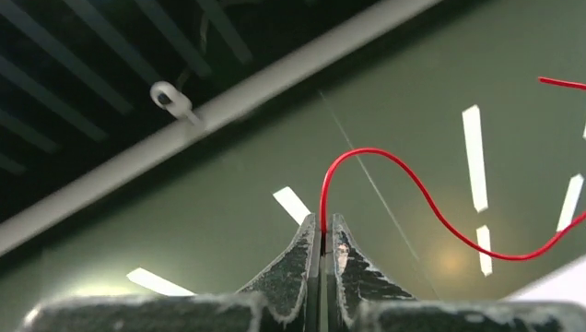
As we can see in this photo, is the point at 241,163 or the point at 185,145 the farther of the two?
the point at 185,145

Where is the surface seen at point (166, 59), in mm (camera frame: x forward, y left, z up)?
(1082, 329, 279)

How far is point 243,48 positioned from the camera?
1129 millimetres

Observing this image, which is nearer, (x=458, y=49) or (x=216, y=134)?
(x=458, y=49)

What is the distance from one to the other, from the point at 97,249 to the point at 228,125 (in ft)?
1.505

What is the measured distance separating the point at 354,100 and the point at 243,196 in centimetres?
36.4

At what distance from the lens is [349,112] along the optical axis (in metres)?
0.987

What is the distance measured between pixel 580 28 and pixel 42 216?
58.14 inches

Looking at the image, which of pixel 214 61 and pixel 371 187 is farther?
pixel 214 61

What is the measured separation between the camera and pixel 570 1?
90.8 cm

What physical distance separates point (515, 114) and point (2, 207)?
4.540ft

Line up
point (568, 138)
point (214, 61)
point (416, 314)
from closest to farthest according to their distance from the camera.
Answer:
point (416, 314) → point (568, 138) → point (214, 61)

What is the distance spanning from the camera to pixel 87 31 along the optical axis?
0.978 meters

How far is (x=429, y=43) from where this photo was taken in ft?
3.260

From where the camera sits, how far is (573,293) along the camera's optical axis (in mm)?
623

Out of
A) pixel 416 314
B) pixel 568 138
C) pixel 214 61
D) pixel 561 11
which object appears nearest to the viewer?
pixel 416 314

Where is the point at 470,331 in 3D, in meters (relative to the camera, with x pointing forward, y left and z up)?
(0.031, -0.014, -0.013)

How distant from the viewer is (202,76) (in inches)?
45.30

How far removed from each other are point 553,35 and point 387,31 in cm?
40.2

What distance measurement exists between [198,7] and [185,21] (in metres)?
0.048

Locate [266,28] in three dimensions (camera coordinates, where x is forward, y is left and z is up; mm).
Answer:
(1112, 70, 379)

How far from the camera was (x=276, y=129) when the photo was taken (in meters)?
1.028

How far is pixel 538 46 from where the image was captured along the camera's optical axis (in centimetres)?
88.5
